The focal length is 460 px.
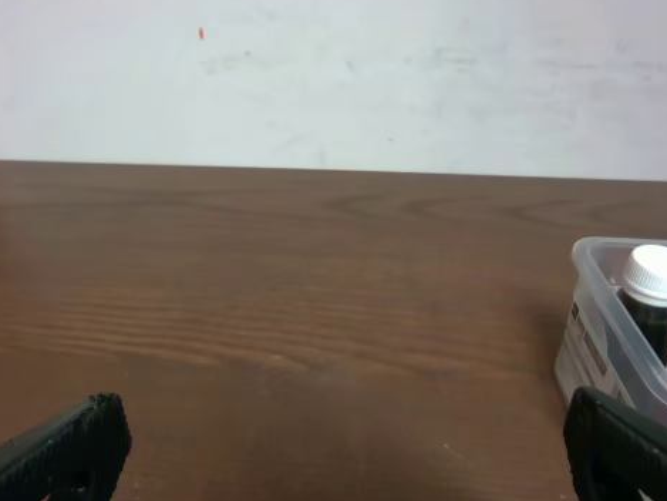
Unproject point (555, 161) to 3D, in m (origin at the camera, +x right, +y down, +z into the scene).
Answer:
(0.283, -0.114, 0.586)

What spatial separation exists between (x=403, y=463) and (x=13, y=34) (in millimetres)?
643

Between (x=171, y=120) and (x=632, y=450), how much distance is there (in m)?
0.614

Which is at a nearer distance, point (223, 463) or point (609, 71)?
point (223, 463)

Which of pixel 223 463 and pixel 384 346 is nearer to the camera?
pixel 223 463

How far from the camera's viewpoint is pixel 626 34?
504 millimetres

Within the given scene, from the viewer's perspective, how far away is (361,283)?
1.340ft

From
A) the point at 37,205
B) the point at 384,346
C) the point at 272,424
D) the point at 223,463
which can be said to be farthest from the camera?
the point at 37,205

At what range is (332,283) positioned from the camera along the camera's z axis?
0.408m

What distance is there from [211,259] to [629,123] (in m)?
0.515

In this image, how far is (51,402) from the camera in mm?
300

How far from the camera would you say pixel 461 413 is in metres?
0.293

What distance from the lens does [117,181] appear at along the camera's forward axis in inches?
23.25

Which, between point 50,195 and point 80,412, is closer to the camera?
point 80,412

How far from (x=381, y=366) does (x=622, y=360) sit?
152 millimetres

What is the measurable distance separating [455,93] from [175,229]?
359 millimetres

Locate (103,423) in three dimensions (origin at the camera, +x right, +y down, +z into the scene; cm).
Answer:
(-4.4, 3.3, 8.7)

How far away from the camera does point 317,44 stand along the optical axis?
0.532 meters

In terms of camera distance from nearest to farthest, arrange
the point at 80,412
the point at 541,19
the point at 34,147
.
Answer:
the point at 80,412, the point at 541,19, the point at 34,147

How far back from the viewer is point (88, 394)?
0.305 m

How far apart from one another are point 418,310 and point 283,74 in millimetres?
338

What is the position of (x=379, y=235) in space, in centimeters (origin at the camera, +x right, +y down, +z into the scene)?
(4.7, -1.5, 47.7)

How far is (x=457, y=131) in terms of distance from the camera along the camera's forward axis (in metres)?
0.574
